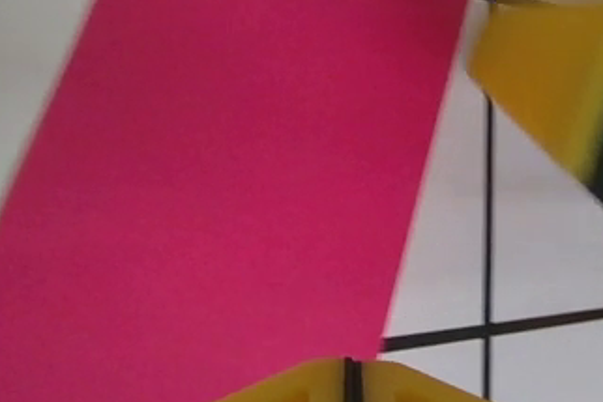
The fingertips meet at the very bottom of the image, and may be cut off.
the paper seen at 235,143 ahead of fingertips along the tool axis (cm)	8.4
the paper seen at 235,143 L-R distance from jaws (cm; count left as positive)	2.7
